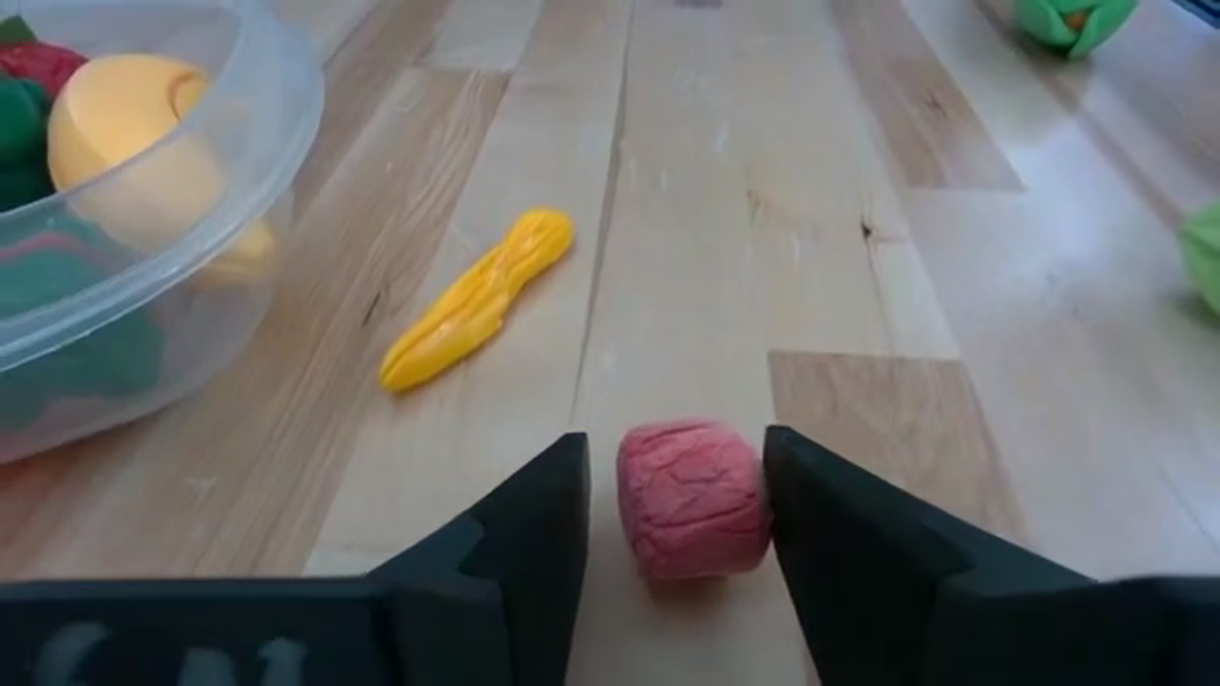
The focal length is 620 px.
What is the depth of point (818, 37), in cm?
28.3
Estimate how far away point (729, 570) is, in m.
0.099
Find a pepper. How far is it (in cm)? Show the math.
Position in the image: (464, 321)
Edge pixels: (457, 282), (500, 326)
Size in the image = √((500 - 457)² + (326 - 282)²) = 62 px
Actual size ≈ 1.5 cm
Distance from the camera = focal length · actual size / size in the image = 620 · 1.5 / 62 = 15.0 cm
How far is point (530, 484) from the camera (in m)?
0.083
